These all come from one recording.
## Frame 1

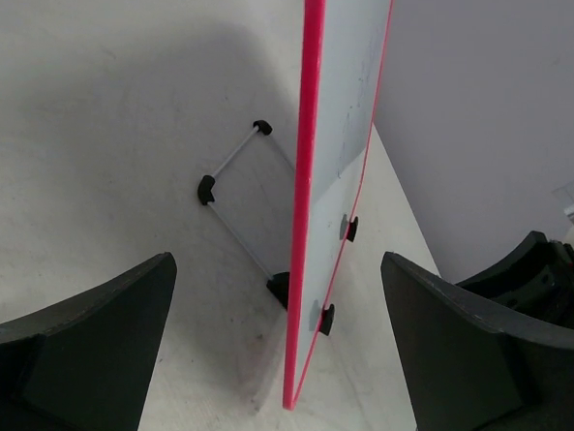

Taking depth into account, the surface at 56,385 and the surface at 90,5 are 298 mm apart.
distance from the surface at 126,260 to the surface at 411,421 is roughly 409 mm
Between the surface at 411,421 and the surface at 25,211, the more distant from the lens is the surface at 411,421.
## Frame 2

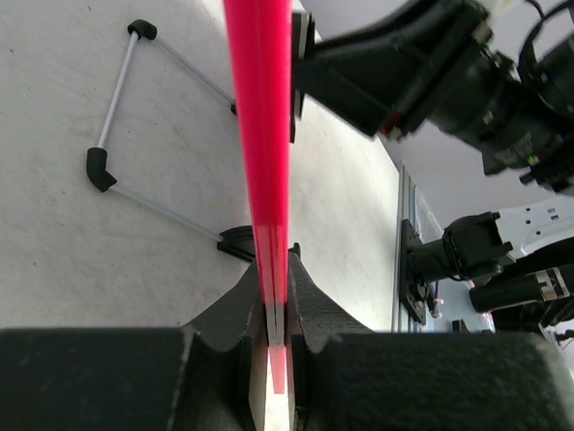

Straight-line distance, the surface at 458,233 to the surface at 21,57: 559 mm.
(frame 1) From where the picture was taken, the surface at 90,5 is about 279 mm away.
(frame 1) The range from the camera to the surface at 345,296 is 433 mm.
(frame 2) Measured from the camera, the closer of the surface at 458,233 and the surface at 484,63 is the surface at 484,63.
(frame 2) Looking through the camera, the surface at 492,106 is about 265 mm away.
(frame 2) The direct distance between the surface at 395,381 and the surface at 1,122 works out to 221 mm.
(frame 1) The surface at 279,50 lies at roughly 531 mm from the camera.
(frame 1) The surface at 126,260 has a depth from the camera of 230 mm.
